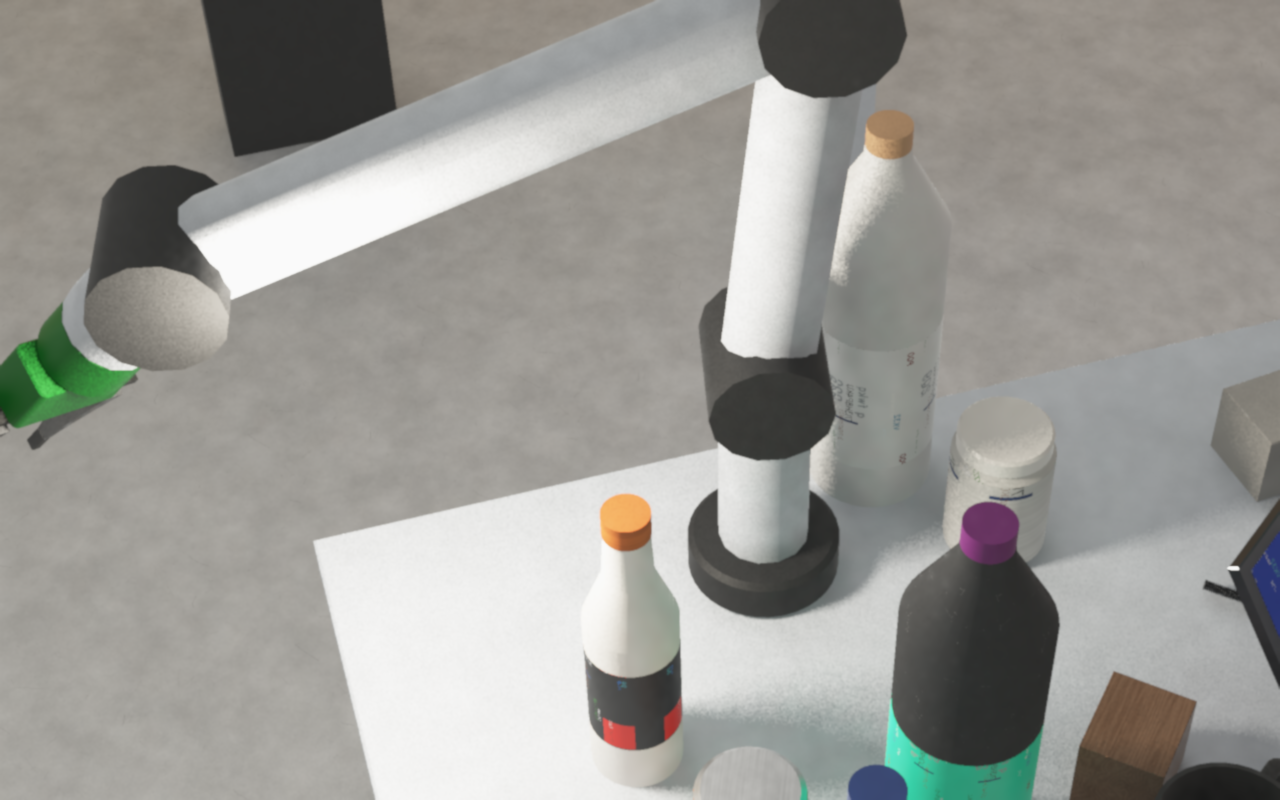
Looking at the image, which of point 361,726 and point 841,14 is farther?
point 361,726

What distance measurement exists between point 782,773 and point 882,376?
1.059 ft

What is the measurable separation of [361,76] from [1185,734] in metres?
2.04

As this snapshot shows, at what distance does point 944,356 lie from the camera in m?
2.90

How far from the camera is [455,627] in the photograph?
153.5 centimetres

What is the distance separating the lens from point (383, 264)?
3.05 meters

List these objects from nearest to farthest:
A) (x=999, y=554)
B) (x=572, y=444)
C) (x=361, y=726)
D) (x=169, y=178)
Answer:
1. (x=999, y=554)
2. (x=169, y=178)
3. (x=361, y=726)
4. (x=572, y=444)

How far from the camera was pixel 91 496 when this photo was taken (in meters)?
2.77

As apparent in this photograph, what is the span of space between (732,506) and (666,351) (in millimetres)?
1431

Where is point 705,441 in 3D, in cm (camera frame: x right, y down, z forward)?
(8.2, 5.2, 280.5)

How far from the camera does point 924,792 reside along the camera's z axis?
1.29m

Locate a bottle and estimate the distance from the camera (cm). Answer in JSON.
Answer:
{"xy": [972, 668], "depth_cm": 119.9}

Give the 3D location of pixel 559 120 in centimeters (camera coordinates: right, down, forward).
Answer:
(-4.4, -15.1, 121.6)

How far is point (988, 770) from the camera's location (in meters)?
1.26

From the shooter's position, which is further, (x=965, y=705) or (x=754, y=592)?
(x=754, y=592)

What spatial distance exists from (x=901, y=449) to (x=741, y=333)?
23.1cm

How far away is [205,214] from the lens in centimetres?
123.8

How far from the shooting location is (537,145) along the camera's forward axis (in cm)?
122.3

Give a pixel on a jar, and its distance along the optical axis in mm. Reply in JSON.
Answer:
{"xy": [1002, 467], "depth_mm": 1480}
